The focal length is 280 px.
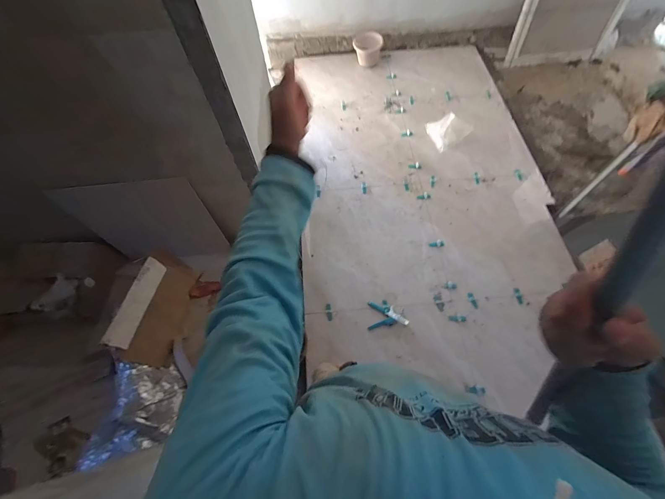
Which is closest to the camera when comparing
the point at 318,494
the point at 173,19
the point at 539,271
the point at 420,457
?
the point at 318,494

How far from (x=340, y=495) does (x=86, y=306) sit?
5.459 feet

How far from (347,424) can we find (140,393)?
133.7 cm

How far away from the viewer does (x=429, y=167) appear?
5.939 feet

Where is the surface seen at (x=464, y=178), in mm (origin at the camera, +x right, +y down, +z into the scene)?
(826, -441, 1759)

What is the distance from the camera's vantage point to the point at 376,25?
6.895 ft

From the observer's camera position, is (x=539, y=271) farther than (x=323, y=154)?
No

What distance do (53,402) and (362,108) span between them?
241.9cm

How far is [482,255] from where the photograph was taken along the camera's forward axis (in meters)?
1.573

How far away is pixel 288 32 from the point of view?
2.124 m

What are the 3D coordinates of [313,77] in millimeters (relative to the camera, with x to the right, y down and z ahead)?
(-147, -1358, 2222)

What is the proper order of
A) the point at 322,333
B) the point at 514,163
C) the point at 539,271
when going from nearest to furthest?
the point at 322,333
the point at 539,271
the point at 514,163

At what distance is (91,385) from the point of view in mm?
1412

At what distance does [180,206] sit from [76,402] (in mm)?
1068

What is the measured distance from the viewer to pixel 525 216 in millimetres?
1700

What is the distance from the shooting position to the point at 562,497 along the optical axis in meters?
0.165

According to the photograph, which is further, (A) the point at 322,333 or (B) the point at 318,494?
(A) the point at 322,333

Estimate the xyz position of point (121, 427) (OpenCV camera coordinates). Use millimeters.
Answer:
(-826, 696, 1104)

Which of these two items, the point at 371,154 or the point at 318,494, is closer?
the point at 318,494

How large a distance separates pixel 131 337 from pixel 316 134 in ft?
5.141

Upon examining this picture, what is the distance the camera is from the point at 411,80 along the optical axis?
211.1 cm

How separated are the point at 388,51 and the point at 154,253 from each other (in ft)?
7.340

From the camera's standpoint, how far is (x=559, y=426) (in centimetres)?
35.0
